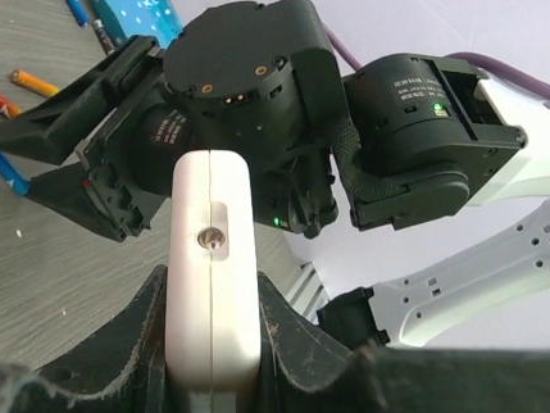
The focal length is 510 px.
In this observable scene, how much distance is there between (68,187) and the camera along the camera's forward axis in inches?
12.84

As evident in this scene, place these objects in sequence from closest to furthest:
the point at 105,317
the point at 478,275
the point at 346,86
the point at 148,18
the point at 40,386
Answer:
the point at 40,386 → the point at 346,86 → the point at 105,317 → the point at 478,275 → the point at 148,18

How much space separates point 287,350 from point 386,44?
2.489 ft

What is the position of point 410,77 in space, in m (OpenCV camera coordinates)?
(0.068, -0.065, 0.264)

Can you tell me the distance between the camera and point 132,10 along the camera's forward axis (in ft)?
2.05

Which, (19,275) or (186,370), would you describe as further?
(19,275)

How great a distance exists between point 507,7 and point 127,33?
0.52m

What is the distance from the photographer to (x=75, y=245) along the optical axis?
36.8 centimetres

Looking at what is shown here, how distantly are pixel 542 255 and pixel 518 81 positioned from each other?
19.5 cm

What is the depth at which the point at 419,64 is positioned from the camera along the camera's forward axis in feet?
0.89

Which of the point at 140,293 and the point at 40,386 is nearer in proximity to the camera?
the point at 40,386

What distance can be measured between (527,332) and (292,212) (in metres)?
0.69

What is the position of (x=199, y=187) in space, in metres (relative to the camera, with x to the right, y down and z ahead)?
(-0.016, -0.004, 0.102)

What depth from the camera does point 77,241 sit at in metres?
0.37

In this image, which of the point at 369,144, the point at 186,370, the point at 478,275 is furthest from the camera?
the point at 478,275

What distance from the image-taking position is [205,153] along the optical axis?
10.9cm

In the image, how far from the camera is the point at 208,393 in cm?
8.5

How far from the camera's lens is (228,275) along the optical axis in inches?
3.54

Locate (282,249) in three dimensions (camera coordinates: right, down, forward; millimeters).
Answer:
(10, 67, 785)

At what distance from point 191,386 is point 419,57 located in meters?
0.24

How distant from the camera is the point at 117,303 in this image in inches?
15.10

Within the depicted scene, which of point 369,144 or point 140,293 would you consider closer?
point 140,293

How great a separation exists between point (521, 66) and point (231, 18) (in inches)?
25.68
